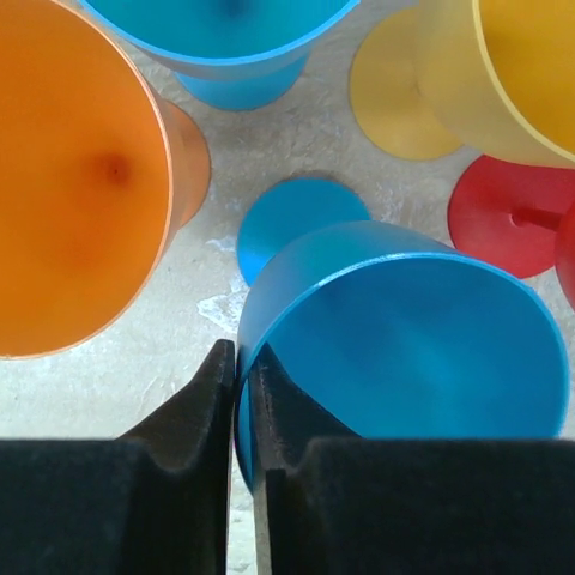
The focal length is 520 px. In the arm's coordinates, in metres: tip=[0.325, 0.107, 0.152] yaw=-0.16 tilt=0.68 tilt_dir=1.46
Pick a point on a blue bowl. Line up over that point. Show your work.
Blue bowl: at (217, 66)
Where the gripper would land: (252, 271)
Offset right in the image ≈ -0.004 m
Offset up in the image ≈ 0.071 m
Image right, in the arm's axes = (cos(yaw), sin(yaw)) = (cos(-0.16), sin(-0.16)) = (0.987, -0.159)
Image up, in the arm's axes = (-sin(yaw), cos(yaw)) = (0.159, 0.987)
Move = offset right · image right + offset up · image up = -0.004 · (0.987, -0.159) + 0.071 · (0.159, 0.987) = (0.007, 0.071) m
New position = tip + move = (0.325, 0.107) + (0.007, 0.071) = (0.332, 0.178) m
Length of the move = √(0.007² + 0.071²) = 0.071 m
Lined up to begin with (within 0.02 m)? 0.071 ≥ 0.02, so no
